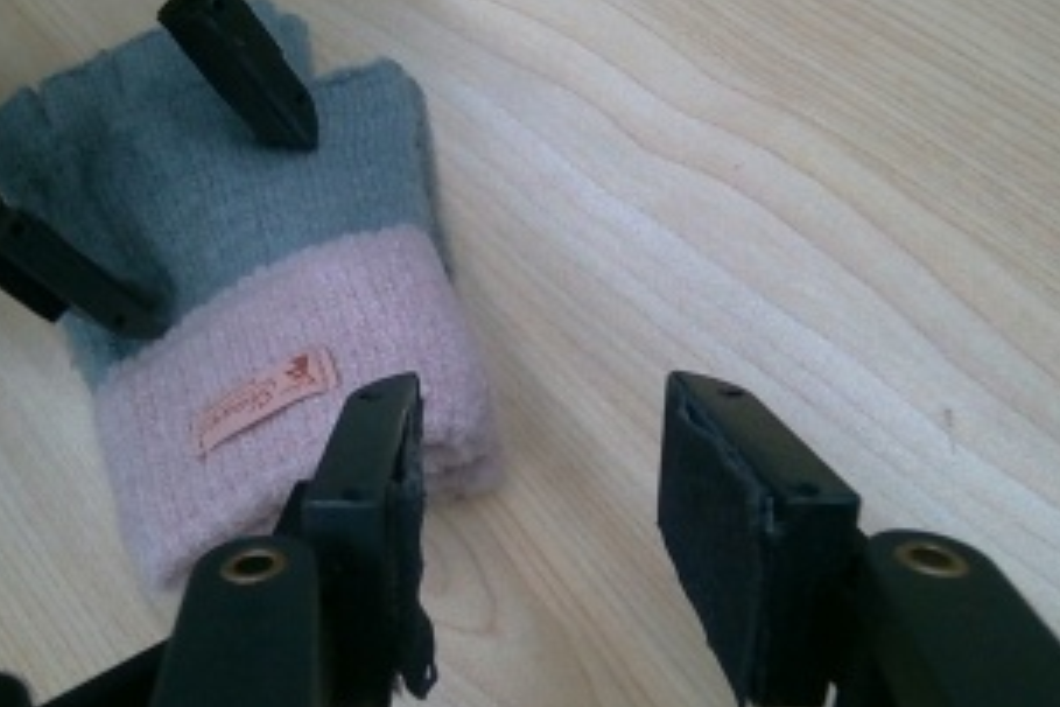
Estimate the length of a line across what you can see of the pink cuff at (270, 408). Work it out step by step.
Real size ≈ 8.1 cm
Opposite edges: (107, 461), (474, 344)
Size in pixels = √((474 - 107)² + (461 - 344)²) = 385 px
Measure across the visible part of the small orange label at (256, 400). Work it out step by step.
Real size ≈ 3.1 cm
Opposite edges: (193, 434), (329, 362)
Size in pixels = √((329 - 193)² + (434 - 362)²) = 154 px
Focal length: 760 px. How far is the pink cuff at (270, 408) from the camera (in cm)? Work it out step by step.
Distance from the camera = focal length × real size / size in pixels = 760 × 8.1 / 385 = 16.0 cm
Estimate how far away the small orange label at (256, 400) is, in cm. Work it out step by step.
Distance from the camera = focal length × real size / size in pixels = 760 × 3.1 / 154 = 15.3 cm
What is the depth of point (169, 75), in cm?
20.7
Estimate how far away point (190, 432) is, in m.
0.15
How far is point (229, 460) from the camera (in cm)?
14.2
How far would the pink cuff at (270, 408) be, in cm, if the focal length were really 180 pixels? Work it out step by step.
Distance from the camera = focal length × real size / size in pixels = 180 × 8.1 / 385 = 3.8 cm
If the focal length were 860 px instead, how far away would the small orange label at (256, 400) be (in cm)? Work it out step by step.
Distance from the camera = focal length × real size / size in pixels = 860 × 3.1 / 154 = 17.3 cm
